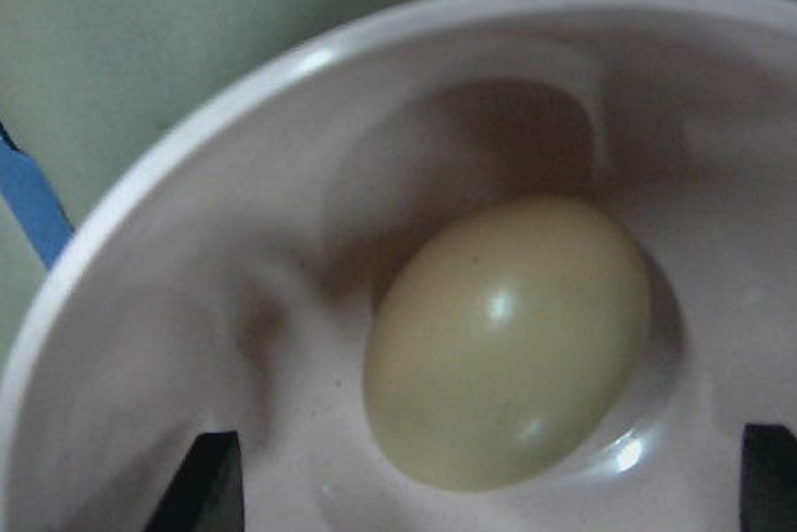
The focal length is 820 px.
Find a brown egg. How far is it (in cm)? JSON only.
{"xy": [506, 338], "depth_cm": 13.1}
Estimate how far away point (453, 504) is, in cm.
17.1
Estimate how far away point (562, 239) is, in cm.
13.4
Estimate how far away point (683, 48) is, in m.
0.142
